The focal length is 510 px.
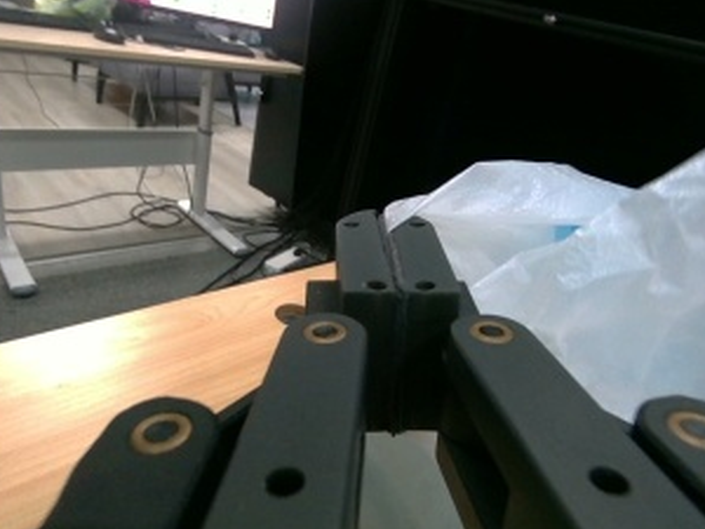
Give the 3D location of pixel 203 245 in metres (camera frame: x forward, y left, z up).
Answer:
(2.013, 0.589, 0.074)

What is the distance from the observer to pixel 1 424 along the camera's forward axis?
1.261 feet

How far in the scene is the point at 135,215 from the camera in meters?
2.124

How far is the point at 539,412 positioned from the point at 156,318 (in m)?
0.536

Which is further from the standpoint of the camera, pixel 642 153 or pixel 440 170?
pixel 440 170

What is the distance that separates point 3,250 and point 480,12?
1.596 meters

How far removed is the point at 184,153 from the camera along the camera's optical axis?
204.8cm

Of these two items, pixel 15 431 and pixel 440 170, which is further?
pixel 440 170

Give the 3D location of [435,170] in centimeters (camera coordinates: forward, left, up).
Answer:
(166.8, -27.1, 30.6)

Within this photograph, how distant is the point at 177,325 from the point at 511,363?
51.6 cm

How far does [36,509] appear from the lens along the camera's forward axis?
33.3 centimetres

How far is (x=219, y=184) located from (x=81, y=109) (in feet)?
4.296

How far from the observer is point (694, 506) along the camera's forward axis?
5.3cm

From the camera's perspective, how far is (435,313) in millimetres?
89

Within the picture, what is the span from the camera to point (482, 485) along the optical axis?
0.251 feet

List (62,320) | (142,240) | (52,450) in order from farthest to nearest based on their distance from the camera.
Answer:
(142,240) → (62,320) → (52,450)

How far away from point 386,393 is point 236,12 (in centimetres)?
197.0

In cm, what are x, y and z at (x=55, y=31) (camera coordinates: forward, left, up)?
(135.7, 79.5, 62.2)

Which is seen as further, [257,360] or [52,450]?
[257,360]

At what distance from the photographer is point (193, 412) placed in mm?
62

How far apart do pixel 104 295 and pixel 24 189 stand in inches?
33.88

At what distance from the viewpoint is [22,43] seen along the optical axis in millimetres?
1196

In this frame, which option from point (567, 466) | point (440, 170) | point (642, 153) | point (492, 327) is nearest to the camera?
point (567, 466)
